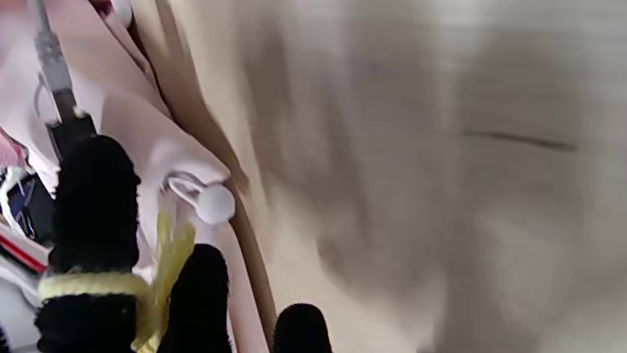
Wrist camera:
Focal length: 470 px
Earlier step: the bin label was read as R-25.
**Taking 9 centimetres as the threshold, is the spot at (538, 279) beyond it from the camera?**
Yes

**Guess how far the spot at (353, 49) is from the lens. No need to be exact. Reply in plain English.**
The spot at (353, 49) appears at a camera distance of 13 centimetres.

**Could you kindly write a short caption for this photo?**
Black fingertips reach beside pink fabric on a pale surface.

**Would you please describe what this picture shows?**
Black fuzzy fingertips, one with a yellow tie around it, are near pale pink fabric and a small white round piece, beside a pale surface with soft shadows and a thin dark mark.

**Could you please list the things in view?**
Black fingertips, yellow tie, pink fabric, white round toggle, cable, pale surface

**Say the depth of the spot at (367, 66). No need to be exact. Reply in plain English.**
As far as I can tell, the spot at (367, 66) is 13 centimetres from the camera.

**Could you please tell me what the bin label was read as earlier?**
R-25

